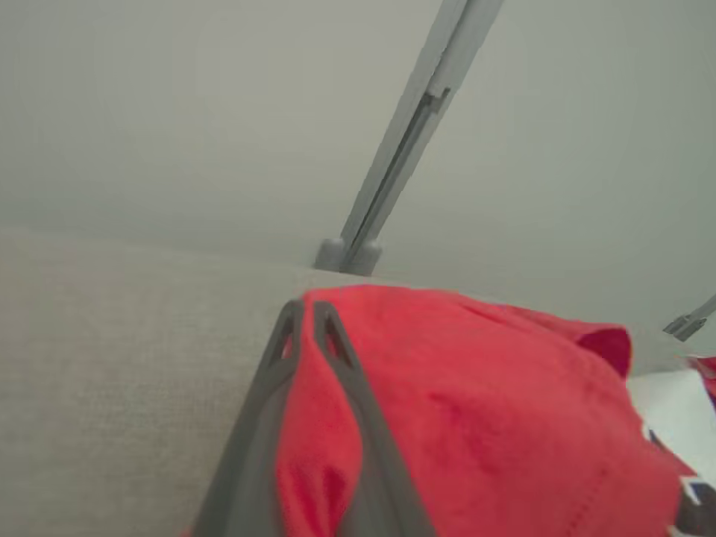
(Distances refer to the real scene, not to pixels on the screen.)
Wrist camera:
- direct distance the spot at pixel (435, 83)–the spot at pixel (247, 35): 25 cm
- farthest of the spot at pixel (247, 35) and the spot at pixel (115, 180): The spot at pixel (115, 180)
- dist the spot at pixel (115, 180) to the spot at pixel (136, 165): 4 cm
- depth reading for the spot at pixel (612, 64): 55 cm
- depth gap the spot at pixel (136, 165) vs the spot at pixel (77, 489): 33 cm
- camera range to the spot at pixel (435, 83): 51 cm
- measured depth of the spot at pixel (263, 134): 48 cm
